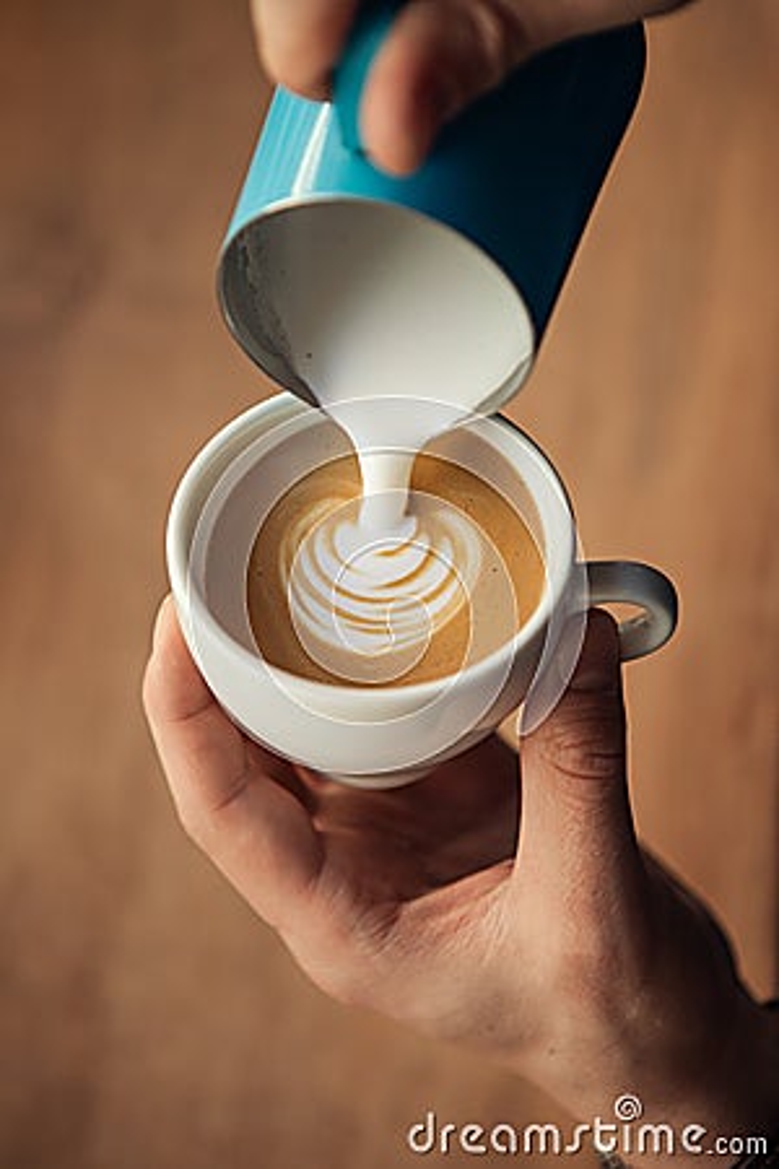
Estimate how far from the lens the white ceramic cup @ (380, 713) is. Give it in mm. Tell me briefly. The estimated depth of the white ceramic cup @ (380, 713) from the camera is 649 millimeters.
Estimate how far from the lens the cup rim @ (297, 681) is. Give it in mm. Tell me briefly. The estimated depth of the cup rim @ (297, 681) from the camera is 646 millimeters.
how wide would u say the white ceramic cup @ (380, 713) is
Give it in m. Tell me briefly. A grasp on the white ceramic cup @ (380, 713) requires a jaw opening of about 0.081 meters.
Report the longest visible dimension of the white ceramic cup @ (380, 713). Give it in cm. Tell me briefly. Measured end to end, the white ceramic cup @ (380, 713) is approximately 11.5 centimeters.
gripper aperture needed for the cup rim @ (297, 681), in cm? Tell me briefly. The true width of the cup rim @ (297, 681) is 9.1 centimeters.
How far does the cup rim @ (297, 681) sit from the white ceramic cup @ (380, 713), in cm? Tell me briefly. Going straight from the white ceramic cup @ (380, 713) to the cup rim @ (297, 681) covers 2.0 centimeters.
